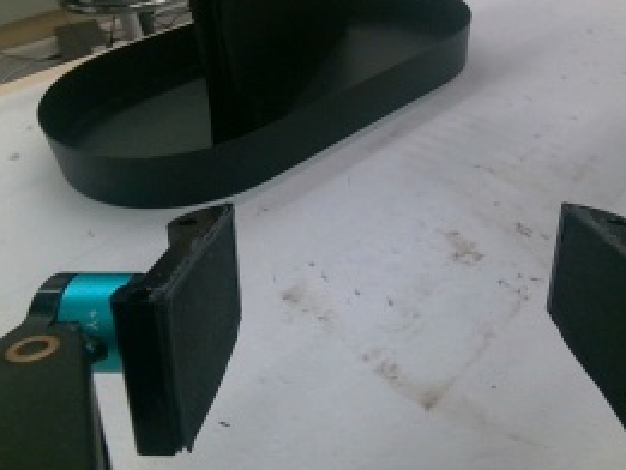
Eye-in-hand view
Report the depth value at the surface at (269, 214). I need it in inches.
10 in
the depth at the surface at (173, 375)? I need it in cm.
8 cm
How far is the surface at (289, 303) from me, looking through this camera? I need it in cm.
21 cm
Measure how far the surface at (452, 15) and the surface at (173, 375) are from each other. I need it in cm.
37 cm
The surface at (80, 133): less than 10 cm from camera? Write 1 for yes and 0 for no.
0
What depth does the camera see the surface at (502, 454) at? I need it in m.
0.15 m
